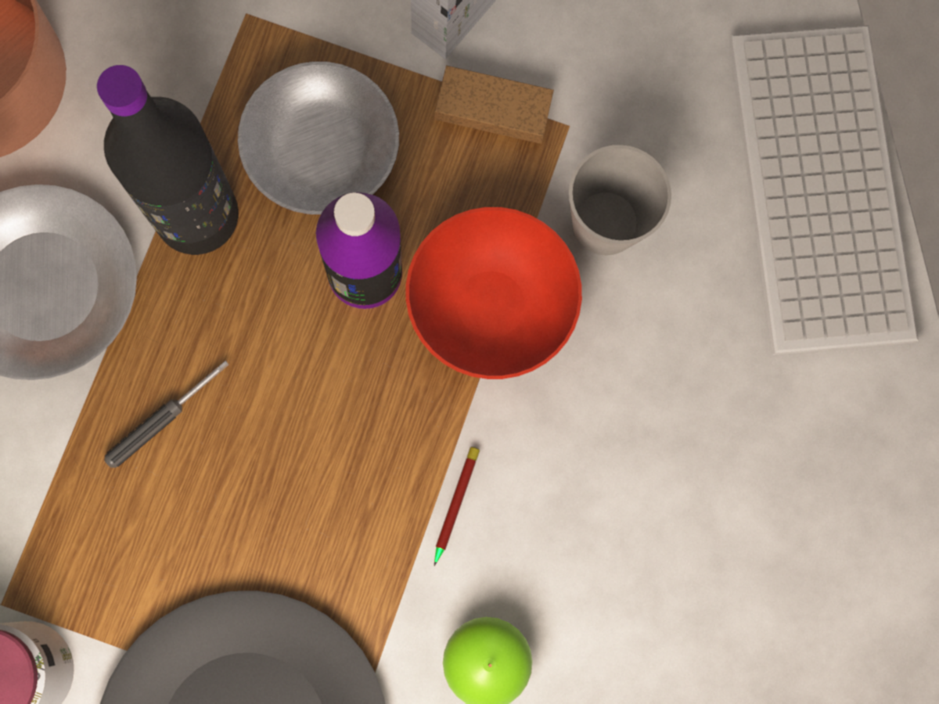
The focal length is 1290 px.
**Question:** the bowl at column 317, row 136 further than 0.7 metres from cam
**Answer:** yes

**Question:** distance from the spot at pixel column 788, row 254 to the bowl at column 317, row 136?
**Answer:** about 0.438 metres

**Question:** Going by depth from the camera, is the bottle at column 361, row 249 the nearer one relative to the spot at pixel column 878, row 43?
**Answer:** yes

